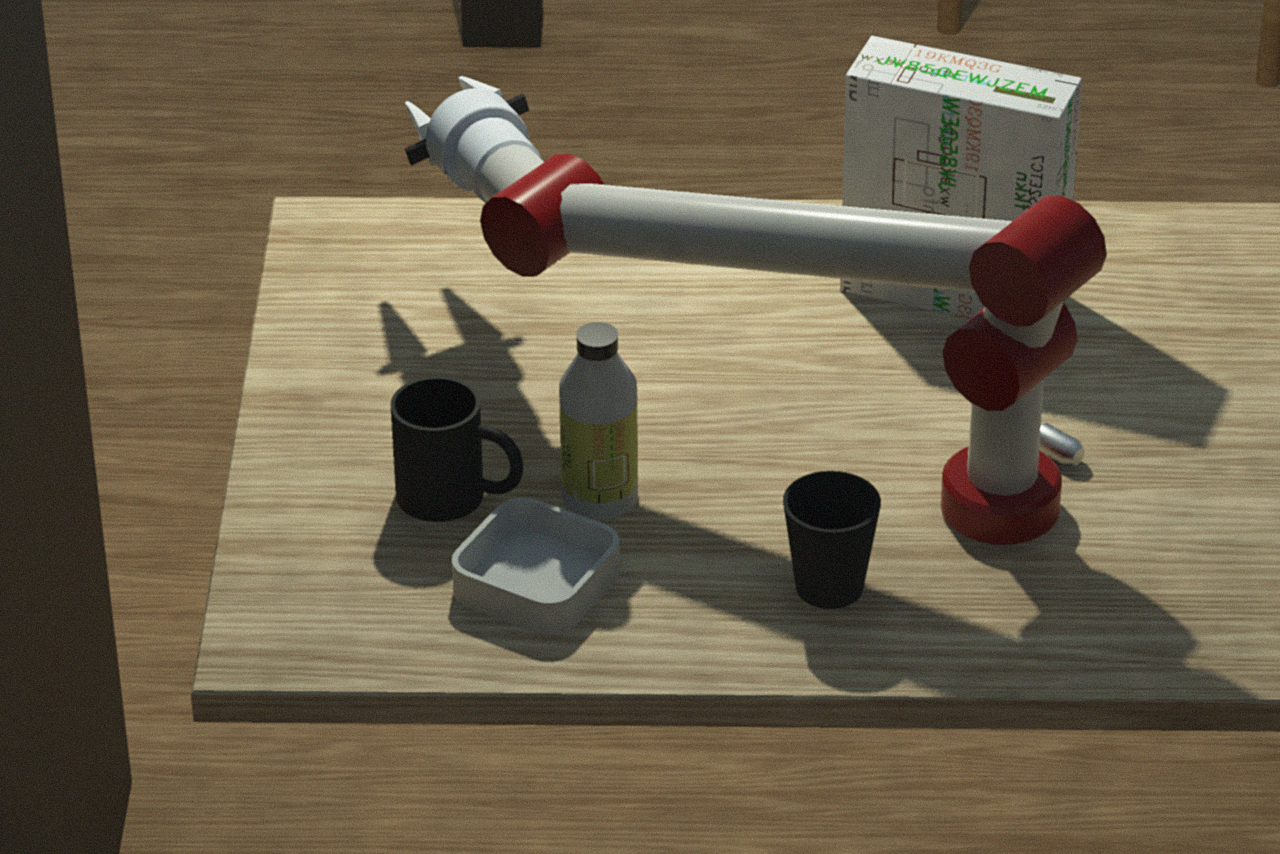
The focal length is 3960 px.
The distance from the camera to the mug at <444, 450> is 2.9 meters.
Straight-line distance, the mug at <444, 450> to the plug at <1060, 446>: 0.5 meters.
In the real scene, the tray at <536, 566> and the box at <953, 145> are separated by 0.5 meters, point to point.
In the comparison between the plug at <1060, 446> and the surface at <517, 729>, the closer to the camera is the plug at <1060, 446>.
Along the camera's viewing axis, the surface at <35, 82> is 3.1 meters out.
The depth of the box at <953, 145> is 3.0 meters.
The range from the camera to the tray at <536, 566> is 2.9 meters.
